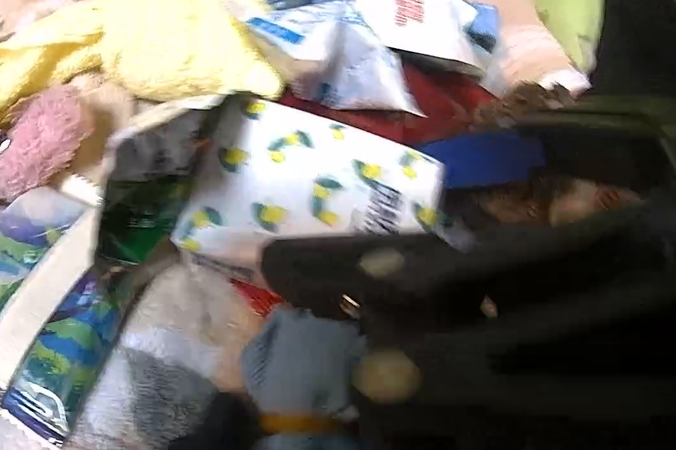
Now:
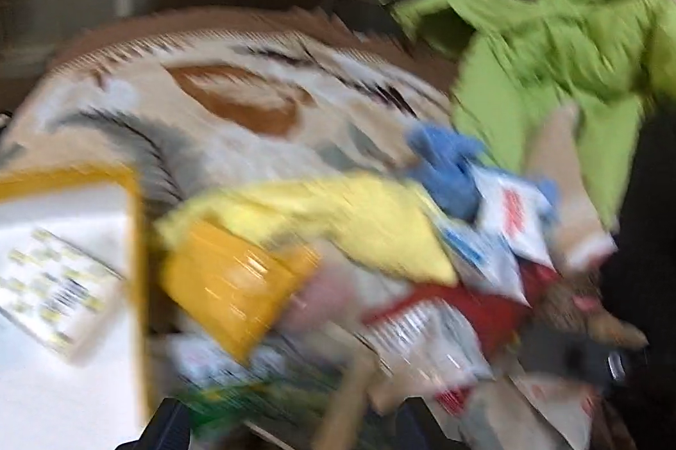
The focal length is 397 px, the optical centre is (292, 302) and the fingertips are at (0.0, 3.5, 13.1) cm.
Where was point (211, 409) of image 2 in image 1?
out of view
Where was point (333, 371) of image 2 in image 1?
[38, 239]
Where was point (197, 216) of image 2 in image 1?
out of view
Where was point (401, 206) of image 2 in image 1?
[189, 2]
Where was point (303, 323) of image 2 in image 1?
[8, 173]
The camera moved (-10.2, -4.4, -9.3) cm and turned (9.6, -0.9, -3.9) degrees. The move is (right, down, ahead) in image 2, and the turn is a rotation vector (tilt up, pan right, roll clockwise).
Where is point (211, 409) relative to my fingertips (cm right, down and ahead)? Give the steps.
In image 1: out of view, so can't triangulate
Depth by eye ≈ 18.4 cm
Right of the camera ≈ -3.9 cm
Down from the camera ≈ 5.2 cm
Offset = (right, down, depth) - fingertips = (-3.9, 5.2, 18.4) - (0.0, 3.5, 13.1) = (-3.9, 1.7, 5.3) cm
Is that point where the fingertips would close? no
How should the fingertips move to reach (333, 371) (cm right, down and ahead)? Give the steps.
In image 1: (38, 239)
Lens distortion: too large to triangulate
Depth by eye ≈ 20.6 cm
Right of the camera = (x - centre x) * depth / focal length = (333 - 292) * 20.6 / 397 = 2.1 cm
Down from the camera = (y - centre y) * depth / focal length = (371 - 302) * 20.6 / 397 = 3.6 cm
Offset = (right, down, depth) - fingertips = (2.1, 3.6, 20.6) - (0.0, 3.5, 13.1) = (2.1, 0.1, 7.5) cm
Is that point where the fingertips would close? no
